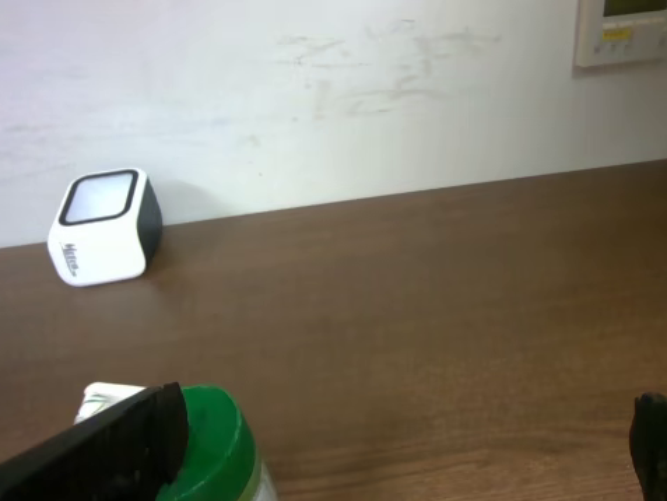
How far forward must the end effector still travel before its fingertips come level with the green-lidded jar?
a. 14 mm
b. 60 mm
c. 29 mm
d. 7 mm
b.
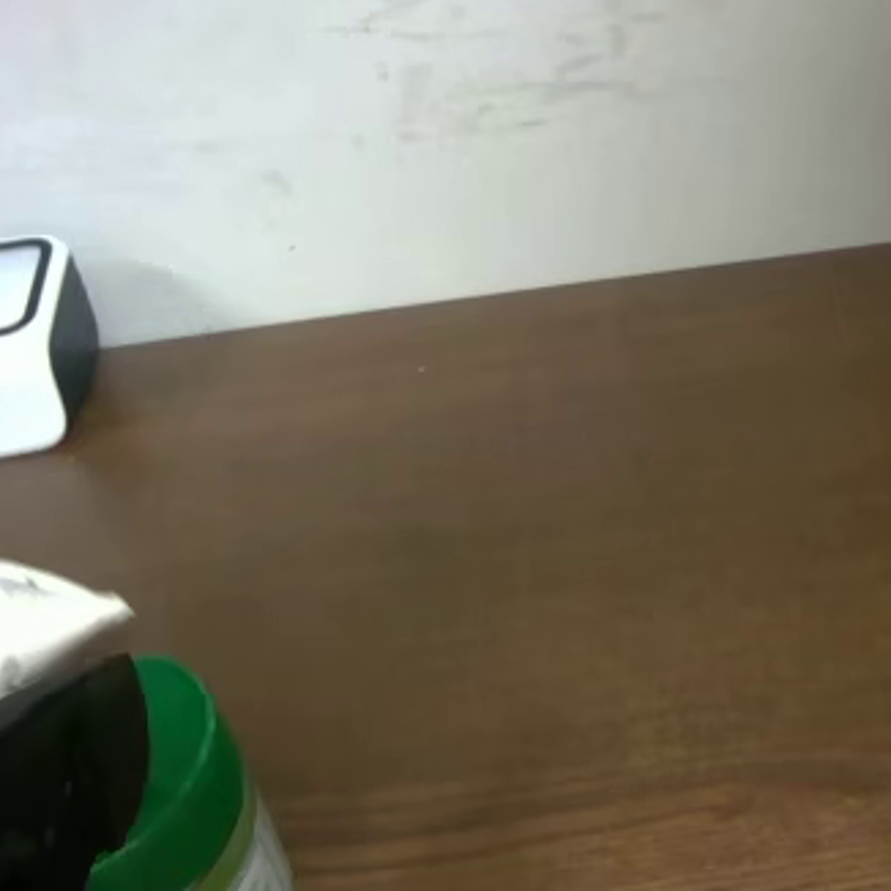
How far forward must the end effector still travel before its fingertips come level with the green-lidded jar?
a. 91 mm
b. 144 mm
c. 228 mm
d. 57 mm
d.
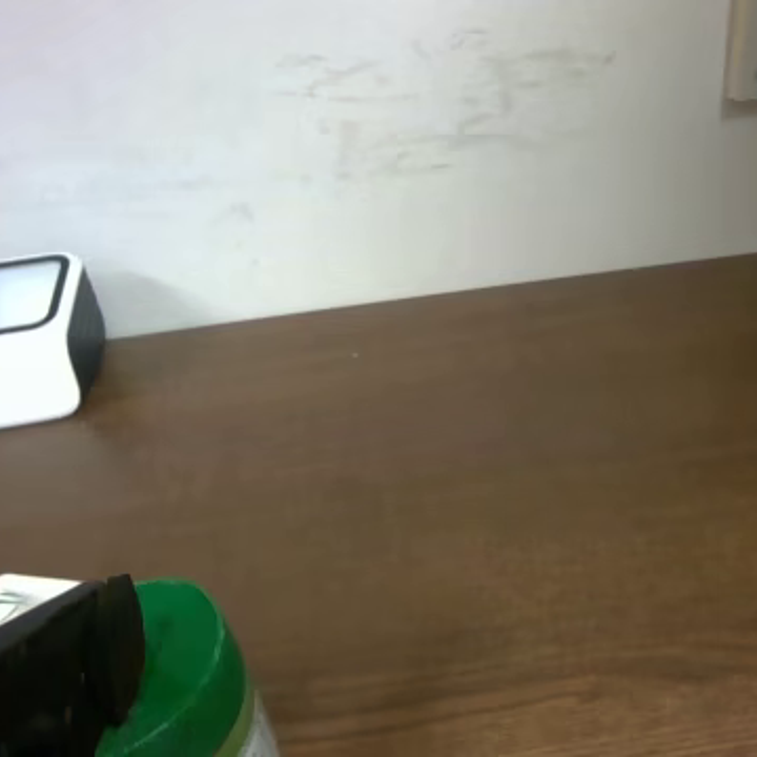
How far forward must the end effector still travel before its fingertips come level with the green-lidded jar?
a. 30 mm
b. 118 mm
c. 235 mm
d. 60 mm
d.
